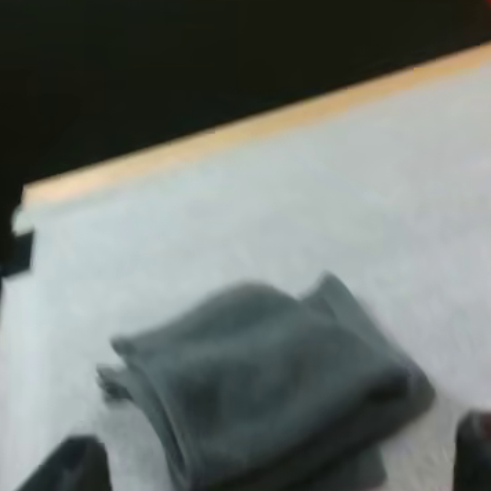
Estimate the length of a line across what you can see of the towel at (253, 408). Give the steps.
Physical span ≈ 15.7 cm
Edge pixels: (162, 448), (395, 347)
Span in the image = √((395 − 162)² + (448 − 347)²) = 254 px
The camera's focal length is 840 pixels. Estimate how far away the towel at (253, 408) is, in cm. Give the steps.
Distance = focal length × physical span ÷ span in the image = 840 × 15.7 ÷ 254 = 51.9 cm
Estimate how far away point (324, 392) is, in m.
0.47
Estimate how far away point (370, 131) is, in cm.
74.2
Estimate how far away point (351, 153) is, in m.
0.72
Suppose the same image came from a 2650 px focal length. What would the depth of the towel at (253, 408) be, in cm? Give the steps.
Distance = focal length × physical span ÷ span in the image = 2650 × 15.7 ÷ 254 = 163.8 cm
